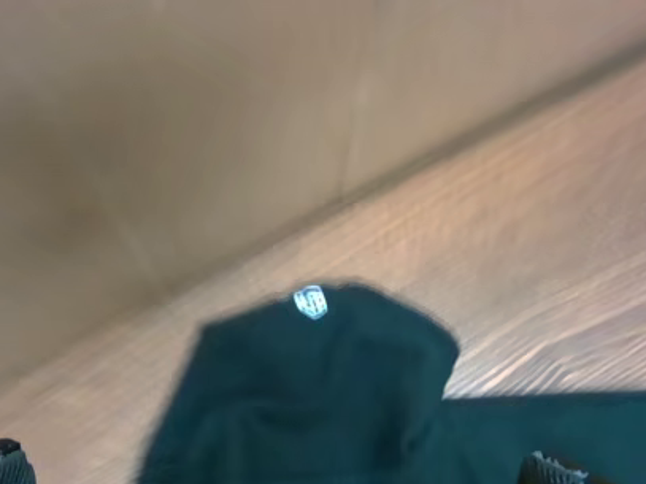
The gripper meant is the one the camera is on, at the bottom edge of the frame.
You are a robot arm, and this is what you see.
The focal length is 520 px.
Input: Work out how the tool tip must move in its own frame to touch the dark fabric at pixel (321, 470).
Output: right 2.6 centimetres, down 14.6 centimetres and forward 14.2 centimetres
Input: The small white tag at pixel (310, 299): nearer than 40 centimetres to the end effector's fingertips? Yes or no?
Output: yes
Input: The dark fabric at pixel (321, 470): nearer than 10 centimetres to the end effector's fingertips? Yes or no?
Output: no
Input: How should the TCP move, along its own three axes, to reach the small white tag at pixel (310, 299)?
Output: right 2.3 centimetres, down 8.2 centimetres and forward 22.7 centimetres
